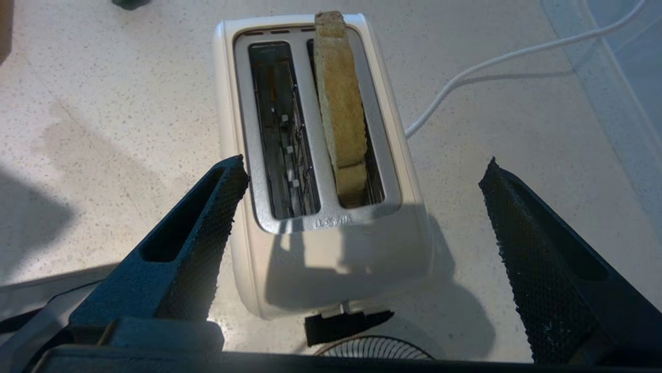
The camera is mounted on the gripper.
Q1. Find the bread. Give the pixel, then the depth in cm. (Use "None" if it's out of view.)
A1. [338, 103], 15.9 cm

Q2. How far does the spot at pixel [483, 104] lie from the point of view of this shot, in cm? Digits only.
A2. 45.3

